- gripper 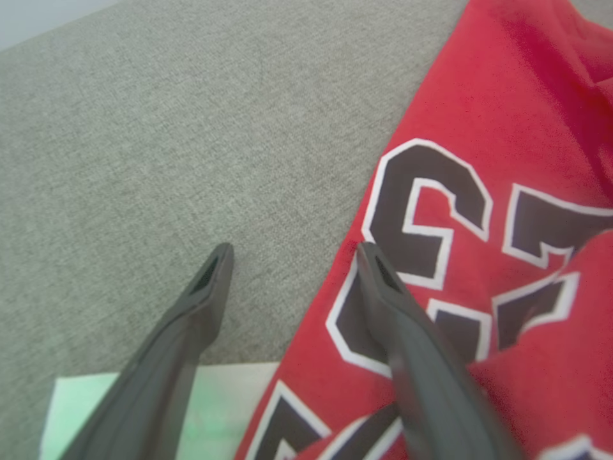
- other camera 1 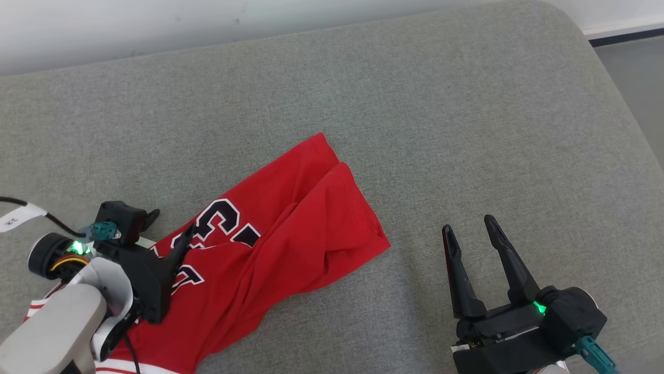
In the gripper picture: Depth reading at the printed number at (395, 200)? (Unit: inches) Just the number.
4.3

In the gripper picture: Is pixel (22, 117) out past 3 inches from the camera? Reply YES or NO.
YES

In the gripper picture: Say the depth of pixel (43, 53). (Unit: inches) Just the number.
5.9

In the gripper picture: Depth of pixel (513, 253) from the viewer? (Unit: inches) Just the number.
4.1

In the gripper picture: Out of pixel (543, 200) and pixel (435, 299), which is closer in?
pixel (435, 299)

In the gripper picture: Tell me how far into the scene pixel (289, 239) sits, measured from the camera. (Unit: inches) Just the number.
4.2

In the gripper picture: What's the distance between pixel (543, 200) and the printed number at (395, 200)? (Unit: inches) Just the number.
2.2

